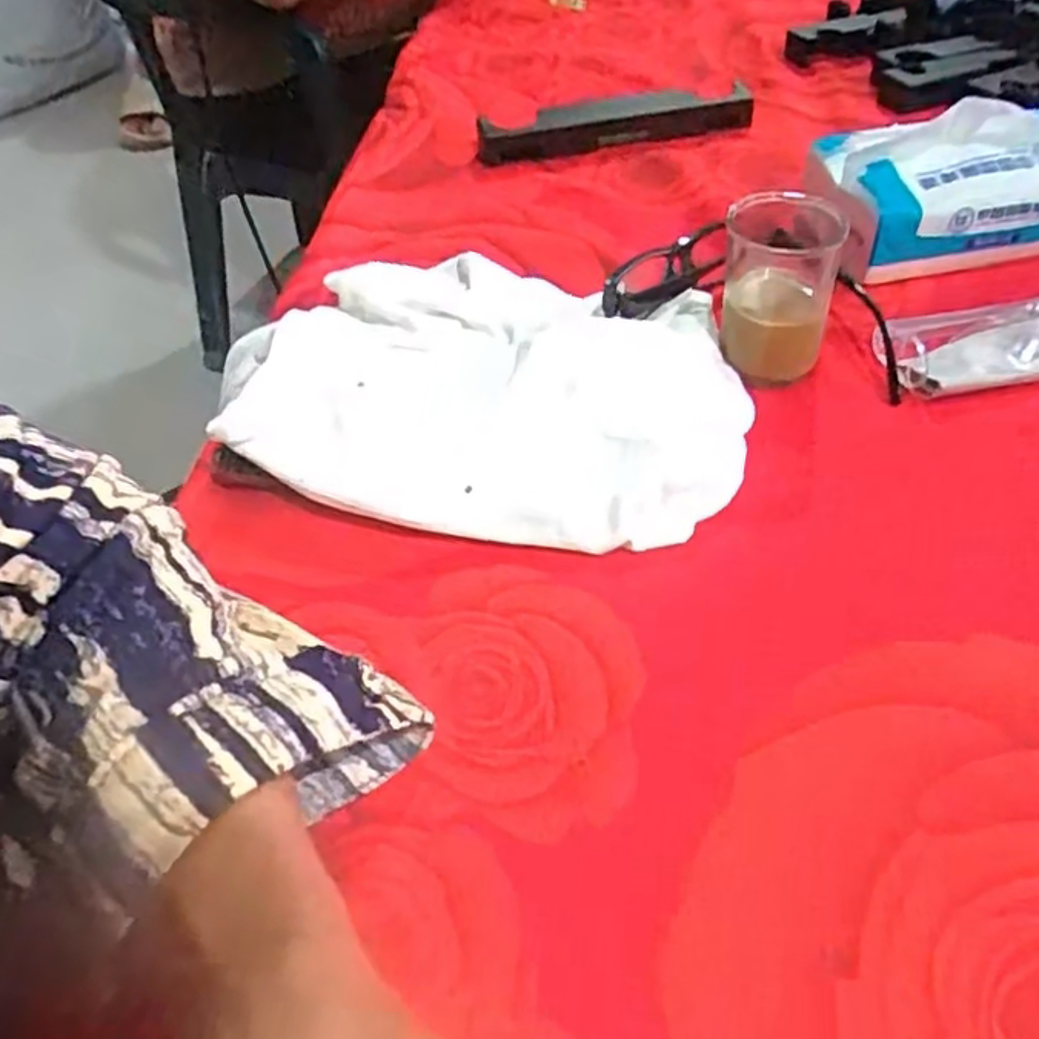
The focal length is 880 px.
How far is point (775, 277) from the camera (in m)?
0.394
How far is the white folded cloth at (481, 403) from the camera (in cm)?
41.5
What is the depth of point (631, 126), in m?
0.615
